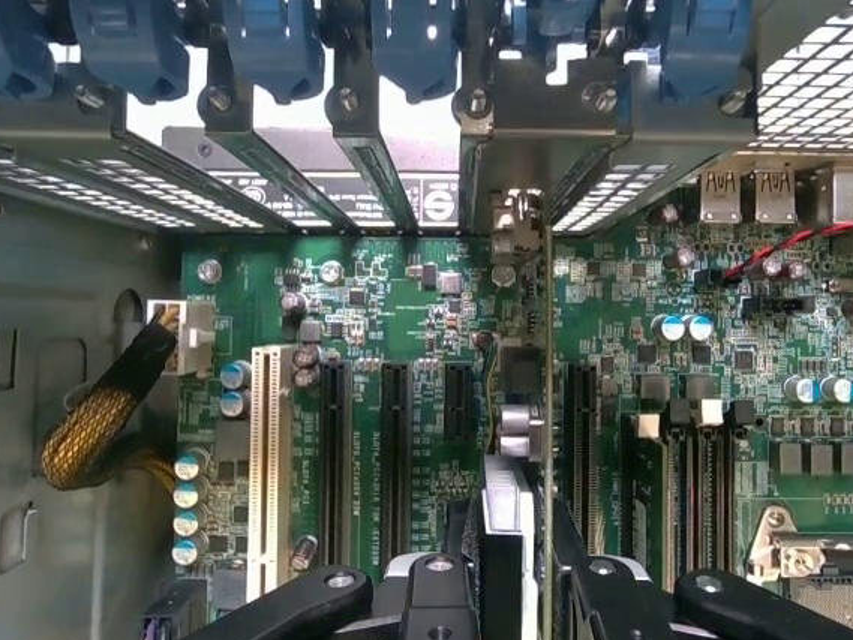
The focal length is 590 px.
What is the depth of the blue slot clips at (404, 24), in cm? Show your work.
True size ~ 1.1 cm
Opposite edges: (371, 24), (453, 24)
Size in the image = 453 - 371 = 82 px
Depth = focal length * true size / size in the image = 590 * 1.1 / 82 = 7.9 cm
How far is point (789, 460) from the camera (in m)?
0.19
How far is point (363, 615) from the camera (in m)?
0.09
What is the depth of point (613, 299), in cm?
20.3
